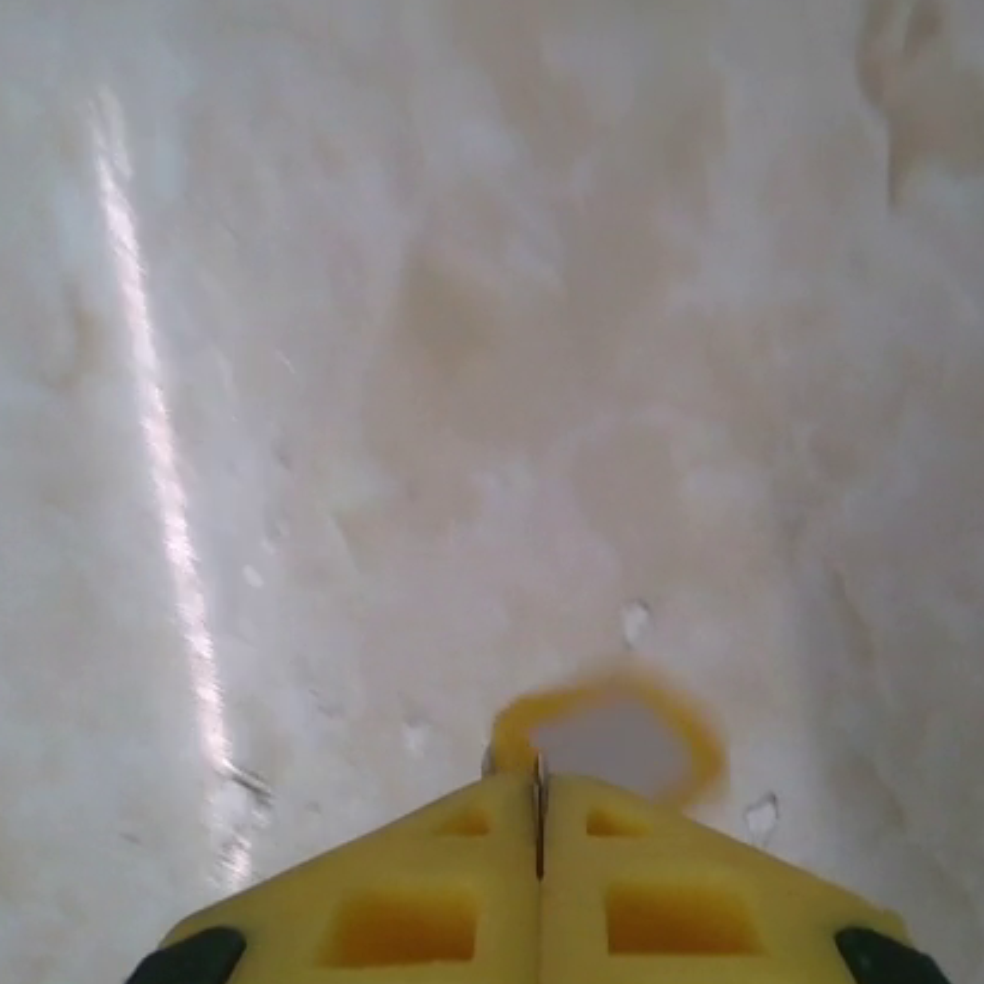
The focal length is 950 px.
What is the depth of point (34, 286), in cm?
20.9
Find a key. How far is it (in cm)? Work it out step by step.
Position in the image: (611, 712)
Opposite edges: (505, 708), (721, 749)
Span in the image = sqrt((721 - 505)^2 + (749 - 708)^2) = 220 px
True span ≈ 4.8 cm
Depth = focal length * true span / span in the image = 950 * 4.8 / 220 = 20.7 cm
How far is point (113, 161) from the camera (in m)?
0.208
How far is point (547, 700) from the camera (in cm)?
20.7
